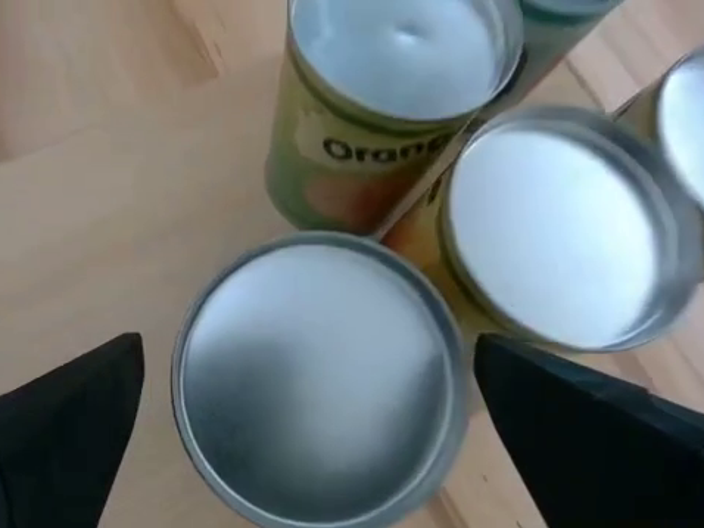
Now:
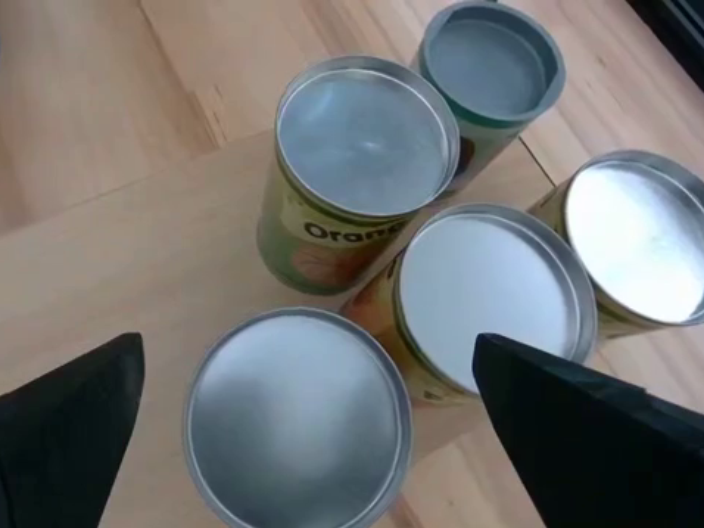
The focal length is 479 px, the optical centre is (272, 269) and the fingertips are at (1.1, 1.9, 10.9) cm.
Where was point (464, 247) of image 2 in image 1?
[524, 163]
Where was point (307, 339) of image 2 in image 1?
[333, 275]
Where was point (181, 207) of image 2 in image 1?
[177, 141]
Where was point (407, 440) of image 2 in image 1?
[461, 398]
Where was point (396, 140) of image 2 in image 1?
[439, 24]
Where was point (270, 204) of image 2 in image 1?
[280, 127]
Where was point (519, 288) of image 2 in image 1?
[598, 214]
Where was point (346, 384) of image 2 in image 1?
[383, 331]
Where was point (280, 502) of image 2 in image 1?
[300, 478]
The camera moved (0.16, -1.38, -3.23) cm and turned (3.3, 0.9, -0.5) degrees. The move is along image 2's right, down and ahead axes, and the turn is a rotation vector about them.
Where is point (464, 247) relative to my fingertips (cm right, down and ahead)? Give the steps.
Same point in image 1: (524, 163)
Lens distortion: small
With the camera's turn undone = (524, 163) rotated by (-3.3, -0.9, 0.5) degrees = (513, 194)
Disparity in y = 194 - 247 = -53 px
Pixels from centre = 194 - 269 = -75 px
Depth = (focal length * move down - pixels from centre * move ahead) / disparity = (479 * (-1.38) - (-75) * (-3.23)) / (-53) = (-661.02 - 242.25) / (-53) = -903.27 / (-53) = 17.0 cm
Right of the camera = (x - centre x) * depth / focal length = (464 - 272) * 17.0 / 479 = 6.8 cm
Down from the camera = (y - centre y) * depth / focal length = (247 - 269) * 17.0 / 479 = -0.8 cm
From the fingertips = (right, down, depth) - fingertips = (6.8, -0.8, 17.0) - (1.1, 1.9, 10.9) = (5.7, -2.7, 6.1) cm
Between the fingers? no
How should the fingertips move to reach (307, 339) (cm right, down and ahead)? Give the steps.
Same point in image 1: (333, 275)
Lens distortion: small
With the camera's turn undone = (333, 275) rotated by (-3.3, -0.9, 0.5) degrees = (325, 303)
Disparity in y = 303 - 339 = -36 px
Pixels from centre = 303 - 269 = 34 px
Depth = (focal length * move down - pixels from centre * move ahead) / disparity = (479 * (-1.38) - 34 * (-3.23)) / (-36) = (-661.02 - (-109.82)) / (-36) = -551.2 / (-36) = 15.3 cm
Right of the camera = (x - centre x) * depth / focal length = (307 - 272) * 15.3 / 479 = 1.1 cm
Down from the camera = (y - centre y) * depth / focal length = (339 - 269) * 15.3 / 479 = 2.2 cm
From the fingertips = (right, down, depth) - fingertips = (1.1, 2.2, 15.3) - (1.1, 1.9, 10.9) = (0.0, 0.3, 4.4) cm
Between the fingers? no
